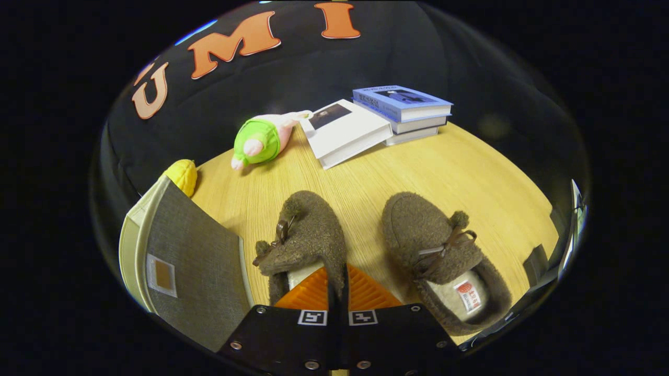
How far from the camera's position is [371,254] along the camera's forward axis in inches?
7.77

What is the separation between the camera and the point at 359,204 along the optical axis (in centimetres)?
26.5

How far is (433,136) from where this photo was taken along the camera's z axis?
0.386 m

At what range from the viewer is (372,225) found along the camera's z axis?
230mm

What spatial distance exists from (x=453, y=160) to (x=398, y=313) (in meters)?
0.356

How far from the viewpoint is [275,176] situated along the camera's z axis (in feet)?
1.215

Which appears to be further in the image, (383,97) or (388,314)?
(383,97)

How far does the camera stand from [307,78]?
500 mm

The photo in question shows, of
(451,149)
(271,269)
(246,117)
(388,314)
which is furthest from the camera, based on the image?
(246,117)

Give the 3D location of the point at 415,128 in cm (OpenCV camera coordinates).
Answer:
(17.4, -17.4, 33.7)

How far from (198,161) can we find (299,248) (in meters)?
0.832

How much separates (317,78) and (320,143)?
0.425 m

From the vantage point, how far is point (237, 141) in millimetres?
331

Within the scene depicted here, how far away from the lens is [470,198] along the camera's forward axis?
0.221m

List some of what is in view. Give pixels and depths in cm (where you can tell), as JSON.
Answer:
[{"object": "wooden table", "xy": [449, 172], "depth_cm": 27.6}, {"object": "white book", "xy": [347, 132], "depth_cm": 33.4}, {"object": "yellow toy", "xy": [183, 175]}, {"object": "grey fabric storage box", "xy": [196, 261]}]

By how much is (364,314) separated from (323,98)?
0.739 meters

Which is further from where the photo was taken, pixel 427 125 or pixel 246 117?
pixel 246 117

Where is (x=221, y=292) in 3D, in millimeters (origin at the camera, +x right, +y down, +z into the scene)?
(-140, 133, 132)
